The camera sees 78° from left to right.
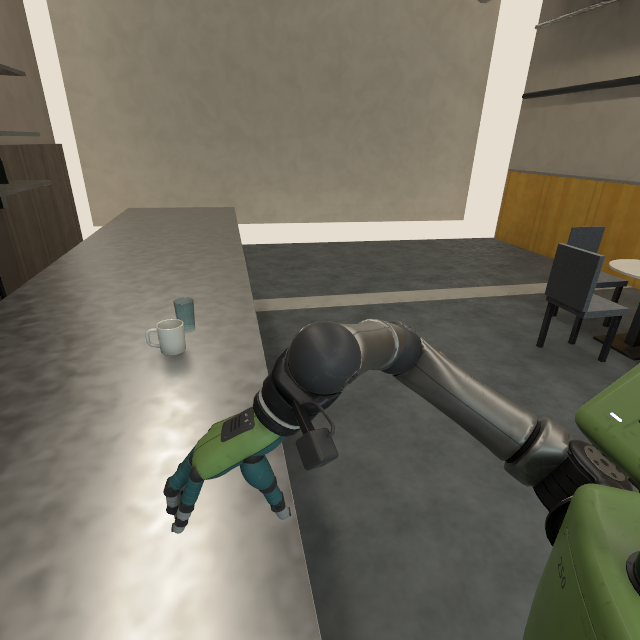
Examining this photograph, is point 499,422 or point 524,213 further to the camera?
point 524,213

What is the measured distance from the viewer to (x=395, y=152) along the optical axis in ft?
29.470

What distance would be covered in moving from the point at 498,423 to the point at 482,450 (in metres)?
2.067

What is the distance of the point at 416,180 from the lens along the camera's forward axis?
9.357 m

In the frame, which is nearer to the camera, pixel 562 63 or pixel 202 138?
pixel 562 63

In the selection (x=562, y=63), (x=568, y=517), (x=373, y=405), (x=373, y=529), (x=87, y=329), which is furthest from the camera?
(x=562, y=63)

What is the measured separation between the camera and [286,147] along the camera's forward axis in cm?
842.9

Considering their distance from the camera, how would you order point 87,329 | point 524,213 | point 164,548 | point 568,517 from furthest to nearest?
point 524,213 → point 87,329 → point 164,548 → point 568,517

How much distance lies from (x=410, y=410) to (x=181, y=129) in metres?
7.553

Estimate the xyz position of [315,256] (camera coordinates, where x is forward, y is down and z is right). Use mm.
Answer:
(6494, -1046, -74)

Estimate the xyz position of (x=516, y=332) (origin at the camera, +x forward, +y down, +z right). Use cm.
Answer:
(401.1, 12.7, 199.9)

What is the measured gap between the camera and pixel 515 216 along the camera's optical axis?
296.96 inches

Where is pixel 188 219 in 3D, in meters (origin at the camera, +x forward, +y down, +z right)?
(3.309, -0.844, -1.104)

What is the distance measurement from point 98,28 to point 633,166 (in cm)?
885.8

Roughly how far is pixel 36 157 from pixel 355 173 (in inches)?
238.50

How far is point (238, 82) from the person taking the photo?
25.447 feet

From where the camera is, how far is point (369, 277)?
5.544m

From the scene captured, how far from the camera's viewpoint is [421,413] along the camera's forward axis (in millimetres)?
2759

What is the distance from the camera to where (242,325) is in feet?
4.719

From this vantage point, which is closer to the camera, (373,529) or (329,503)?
(373,529)

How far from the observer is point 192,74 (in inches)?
296.73

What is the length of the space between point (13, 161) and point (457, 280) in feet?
18.525

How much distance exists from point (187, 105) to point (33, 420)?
8.337m
